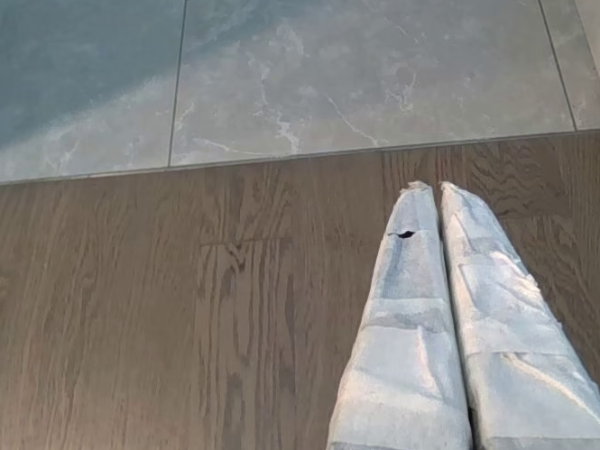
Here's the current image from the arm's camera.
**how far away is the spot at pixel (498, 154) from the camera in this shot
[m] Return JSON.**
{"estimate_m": 0.832}

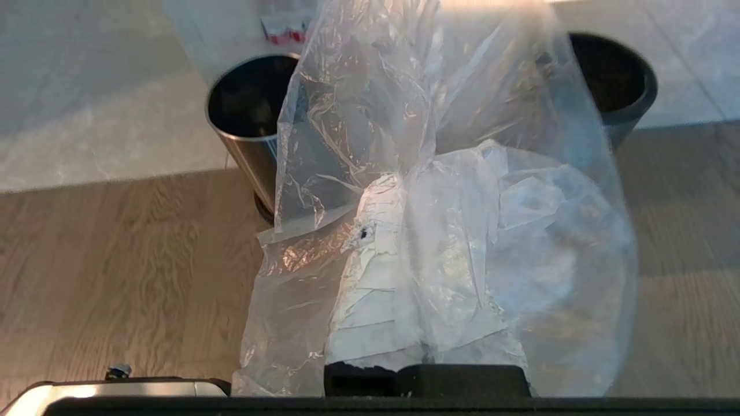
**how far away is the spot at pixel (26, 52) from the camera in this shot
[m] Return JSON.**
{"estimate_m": 1.207}

